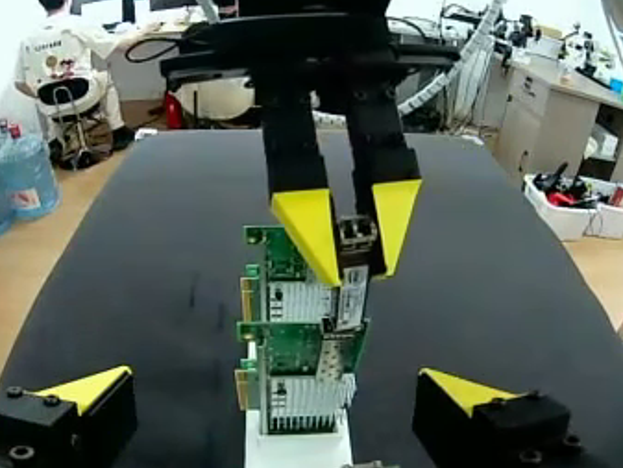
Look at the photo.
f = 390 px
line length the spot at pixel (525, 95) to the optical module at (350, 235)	81.9 inches
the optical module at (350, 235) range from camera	6.1 inches
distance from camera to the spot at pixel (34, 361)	11.5 inches
